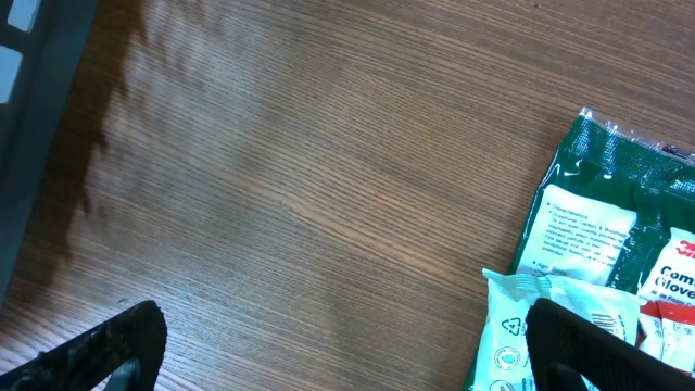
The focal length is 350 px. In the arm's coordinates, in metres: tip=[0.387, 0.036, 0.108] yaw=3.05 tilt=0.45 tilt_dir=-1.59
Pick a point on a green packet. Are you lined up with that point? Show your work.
Green packet: at (604, 215)
Spot straight below the gripper: (354, 251)
Offset right in the picture ≈ 0.142 m
Offset up in the picture ≈ 0.024 m
Picture right, in the arm's axes = (cos(yaw), sin(yaw)) = (cos(3.05), sin(3.05)) = (-0.996, 0.091)
Picture up, in the arm's axes = (-sin(yaw), cos(yaw)) = (-0.091, -0.996)
Move = offset right · picture right + offset up · picture up = 0.142 · (-0.996, 0.091) + 0.024 · (-0.091, -0.996) = (-0.144, -0.011) m
Target = tip + move = (0.387, 0.036) + (-0.144, -0.011) = (0.243, 0.025) m
Length of the move = √((-0.144)² + (-0.011)²) = 0.144 m
Lined up (within 0.02 m)? 0.144 ≥ 0.02, so no
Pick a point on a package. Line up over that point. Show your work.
Package: at (606, 305)
Spot straight below the gripper: (354, 251)
Offset right in the picture ≈ 0.134 m
Offset up in the picture ≈ -0.023 m
Picture right, in the arm's axes = (cos(yaw), sin(yaw)) = (cos(3.05), sin(3.05)) = (-0.996, 0.091)
Picture up, in the arm's axes = (-sin(yaw), cos(yaw)) = (-0.091, -0.996)
Move = offset right · picture right + offset up · picture up = 0.134 · (-0.996, 0.091) + (-0.023) · (-0.091, -0.996) = (-0.131, 0.035) m
Target = tip + move = (0.387, 0.036) + (-0.131, 0.035) = (0.256, 0.071) m
Length of the move = √((-0.131)² + 0.035²) = 0.136 m
Lined up before the move (within 0.02 m)? 0.136 ≥ 0.02, so no
